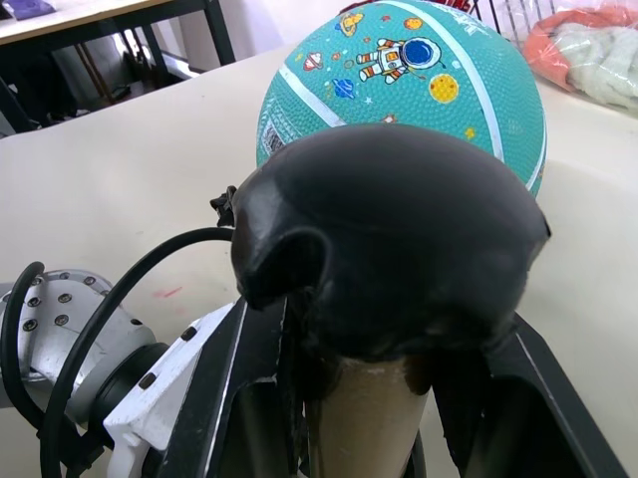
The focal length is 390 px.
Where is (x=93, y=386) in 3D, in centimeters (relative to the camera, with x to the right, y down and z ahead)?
(-9.5, 6.3, 16.2)

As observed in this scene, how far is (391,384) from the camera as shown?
0.067m

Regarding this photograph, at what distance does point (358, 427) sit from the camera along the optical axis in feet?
0.240

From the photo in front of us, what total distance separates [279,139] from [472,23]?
0.330 feet

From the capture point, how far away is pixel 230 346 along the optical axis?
6.5cm

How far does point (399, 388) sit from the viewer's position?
6.8cm

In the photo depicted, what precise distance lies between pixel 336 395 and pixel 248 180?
0.133ft

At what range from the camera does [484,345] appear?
62 mm

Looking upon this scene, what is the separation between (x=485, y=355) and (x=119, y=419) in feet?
0.396

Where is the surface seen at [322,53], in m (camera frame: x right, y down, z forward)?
(0.001, -0.083, 0.177)

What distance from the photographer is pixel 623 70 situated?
38.0 cm

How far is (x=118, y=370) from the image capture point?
0.548 ft

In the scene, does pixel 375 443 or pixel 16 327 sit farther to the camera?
pixel 16 327

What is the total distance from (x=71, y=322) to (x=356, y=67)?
169 millimetres

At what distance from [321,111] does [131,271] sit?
104mm

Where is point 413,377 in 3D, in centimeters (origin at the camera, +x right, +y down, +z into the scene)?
(1.6, 2.5, 6.8)

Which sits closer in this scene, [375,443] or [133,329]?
[375,443]

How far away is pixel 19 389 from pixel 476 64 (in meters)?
0.234

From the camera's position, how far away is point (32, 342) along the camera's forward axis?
0.555 feet

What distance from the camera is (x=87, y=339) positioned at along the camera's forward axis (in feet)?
0.494

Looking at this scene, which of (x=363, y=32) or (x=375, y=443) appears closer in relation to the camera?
(x=375, y=443)
